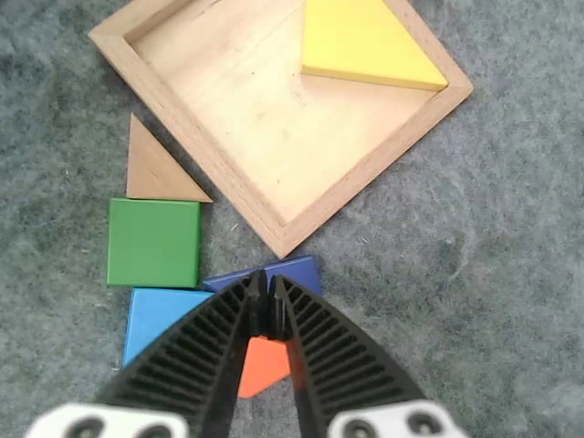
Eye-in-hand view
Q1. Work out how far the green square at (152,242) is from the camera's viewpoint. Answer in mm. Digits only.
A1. 178

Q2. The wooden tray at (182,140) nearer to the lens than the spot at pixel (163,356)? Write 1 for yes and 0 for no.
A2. 0

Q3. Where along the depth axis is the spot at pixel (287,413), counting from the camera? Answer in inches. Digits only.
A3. 7.4

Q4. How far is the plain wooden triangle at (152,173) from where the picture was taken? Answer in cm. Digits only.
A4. 18.1

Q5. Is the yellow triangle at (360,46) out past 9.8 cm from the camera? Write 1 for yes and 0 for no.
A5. 1

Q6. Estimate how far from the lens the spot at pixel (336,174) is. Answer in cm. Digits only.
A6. 19.8

